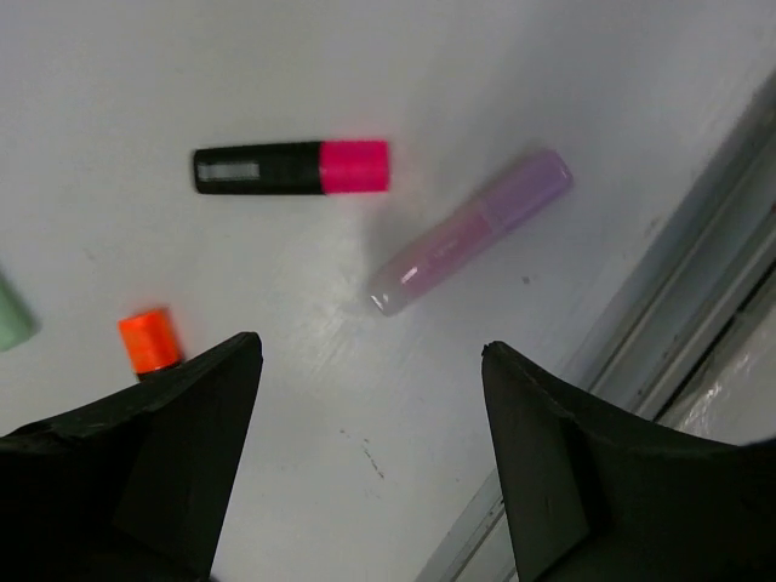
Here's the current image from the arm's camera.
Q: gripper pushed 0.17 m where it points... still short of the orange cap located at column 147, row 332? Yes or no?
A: no
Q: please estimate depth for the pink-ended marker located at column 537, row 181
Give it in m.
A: 0.234 m
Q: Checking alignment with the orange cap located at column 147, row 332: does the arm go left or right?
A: left
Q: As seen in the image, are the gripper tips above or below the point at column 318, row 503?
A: above
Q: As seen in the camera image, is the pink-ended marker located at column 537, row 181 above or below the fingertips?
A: above
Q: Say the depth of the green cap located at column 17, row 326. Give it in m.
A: 0.288 m
